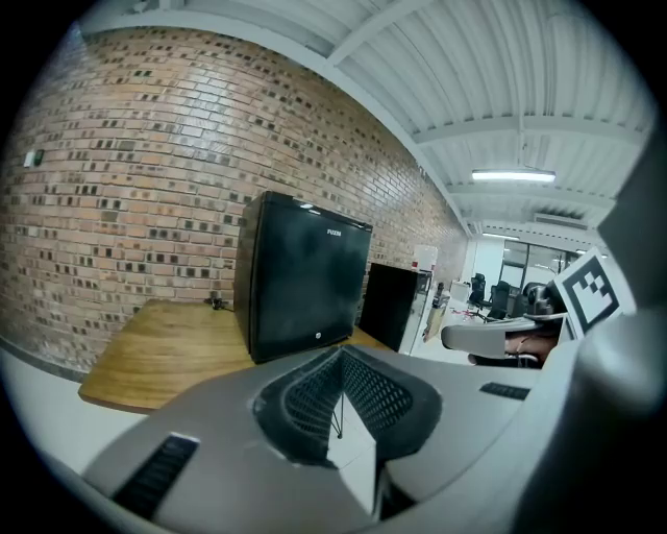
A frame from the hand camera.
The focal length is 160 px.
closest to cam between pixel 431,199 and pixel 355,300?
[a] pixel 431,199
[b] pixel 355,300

b

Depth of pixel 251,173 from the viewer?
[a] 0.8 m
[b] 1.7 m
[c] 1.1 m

a

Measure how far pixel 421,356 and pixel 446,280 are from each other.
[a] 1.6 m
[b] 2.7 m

b

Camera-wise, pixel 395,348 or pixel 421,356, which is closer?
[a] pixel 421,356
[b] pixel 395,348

b

